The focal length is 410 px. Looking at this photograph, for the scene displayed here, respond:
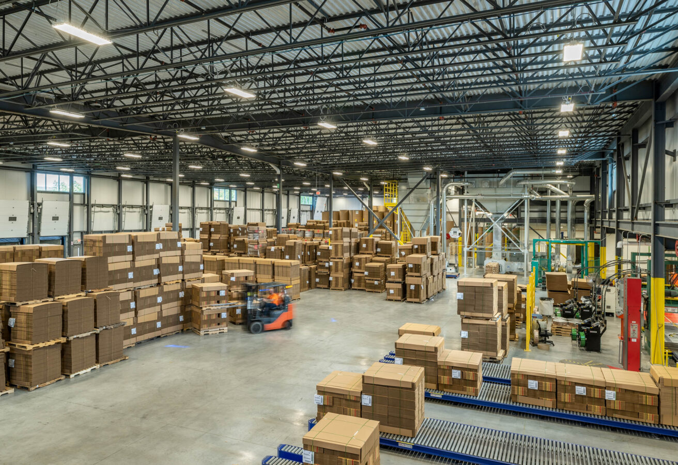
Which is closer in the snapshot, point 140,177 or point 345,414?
point 345,414

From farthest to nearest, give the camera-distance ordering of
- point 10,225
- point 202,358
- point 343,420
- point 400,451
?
point 10,225, point 202,358, point 400,451, point 343,420

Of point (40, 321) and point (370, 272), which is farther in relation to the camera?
point (370, 272)

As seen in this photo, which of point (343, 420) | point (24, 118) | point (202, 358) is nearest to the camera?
point (343, 420)

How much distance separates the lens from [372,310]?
1450 cm

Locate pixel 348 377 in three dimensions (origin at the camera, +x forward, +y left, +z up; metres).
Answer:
(6.13, -0.14, -2.18)

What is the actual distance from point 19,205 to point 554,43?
92.3 feet

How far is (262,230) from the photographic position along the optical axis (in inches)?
685

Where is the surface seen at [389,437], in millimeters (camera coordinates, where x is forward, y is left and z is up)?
(5539, -686, -2795)

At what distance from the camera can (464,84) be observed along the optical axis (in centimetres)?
1192

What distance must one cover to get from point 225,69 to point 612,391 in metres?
11.0

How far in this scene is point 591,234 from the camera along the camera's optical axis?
27359 mm

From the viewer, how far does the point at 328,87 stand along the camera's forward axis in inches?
458

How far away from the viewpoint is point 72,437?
5852 millimetres

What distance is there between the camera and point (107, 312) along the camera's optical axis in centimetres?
882

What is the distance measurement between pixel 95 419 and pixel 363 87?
31.0 feet

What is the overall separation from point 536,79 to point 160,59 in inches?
386

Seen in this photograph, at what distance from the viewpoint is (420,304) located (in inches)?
622

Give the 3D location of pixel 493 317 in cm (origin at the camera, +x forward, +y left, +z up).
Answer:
(882, -334, -184)

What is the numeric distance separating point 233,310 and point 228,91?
21.4 feet

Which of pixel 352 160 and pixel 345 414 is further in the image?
pixel 352 160

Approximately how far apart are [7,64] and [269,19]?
8022 millimetres

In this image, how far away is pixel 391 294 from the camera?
16.5m
